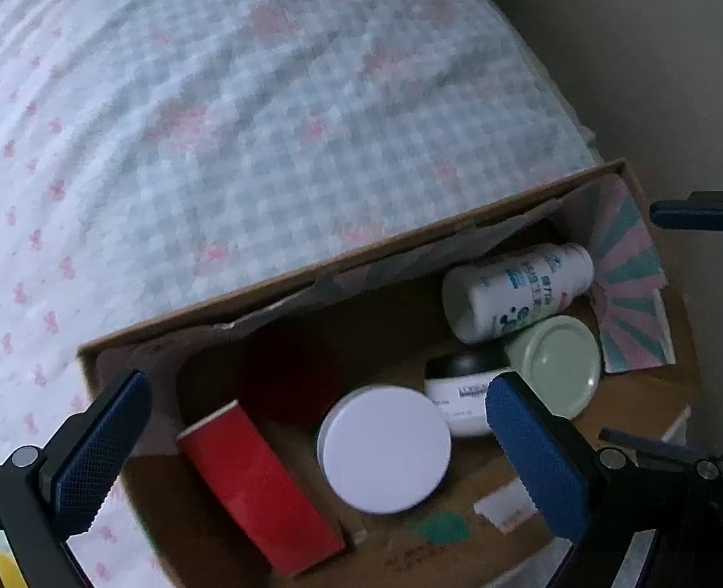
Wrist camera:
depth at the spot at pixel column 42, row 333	20.4 centimeters
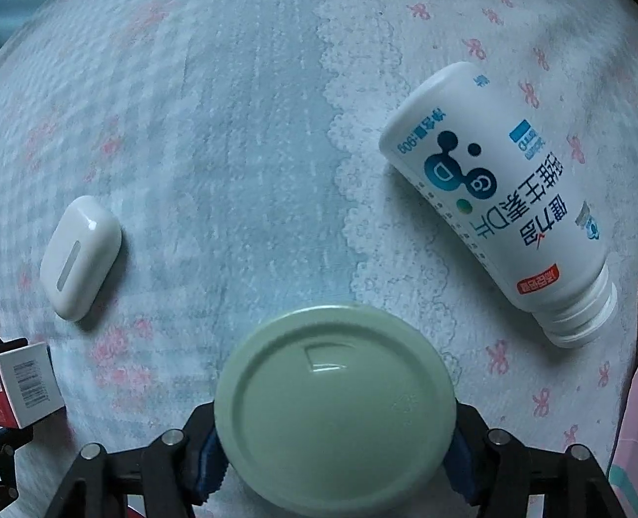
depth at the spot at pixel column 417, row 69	11.5 centimeters
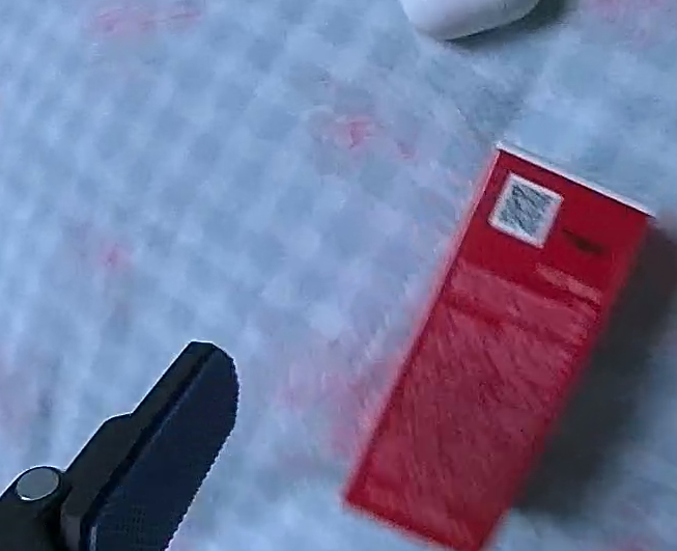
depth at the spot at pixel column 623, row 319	16.8 centimeters
